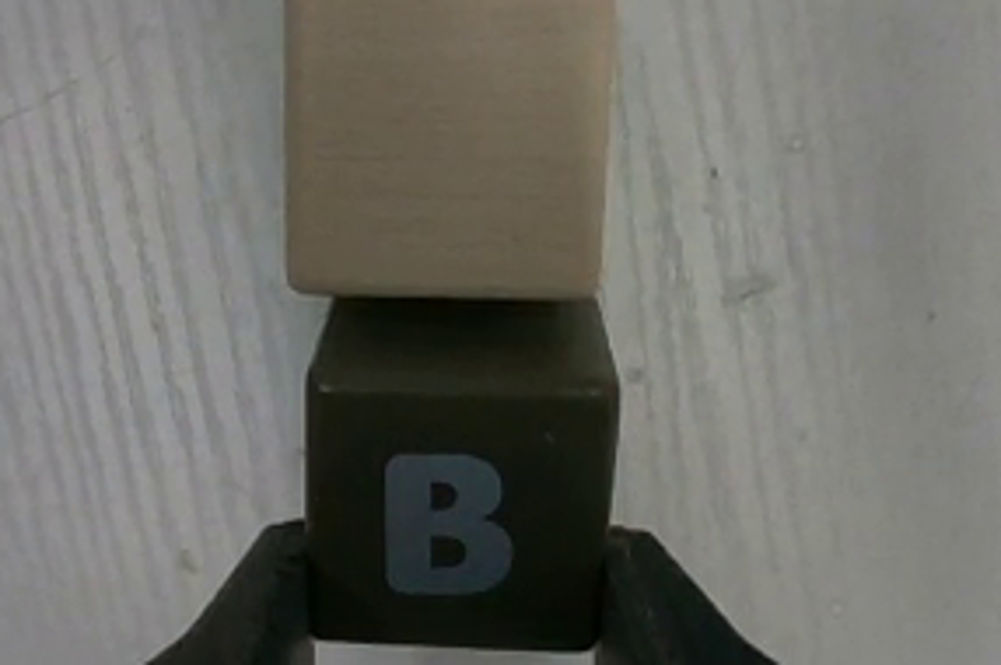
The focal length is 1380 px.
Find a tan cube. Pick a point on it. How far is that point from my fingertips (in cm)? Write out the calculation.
Where the fingertips would meet: pixel (470, 523), depth: about 14.9 cm
Tan cube: pixel (442, 89), depth: about 12.5 cm
Forward = object depth - fingertip depth = 12.5 - 14.9 = -2.4 cm
Right of the fingertips: about -0.2 cm
Down from the fingertips: about -4.2 cm
Straight-line distance = sqrt(forward^2 + right^2 + down^2) = sqrt((-2.4)^2 + (-0.2)^2 + (-4.2)^2) = 4.8 cm
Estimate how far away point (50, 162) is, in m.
0.182
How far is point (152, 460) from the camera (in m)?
0.193
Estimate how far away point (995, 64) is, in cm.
18.7
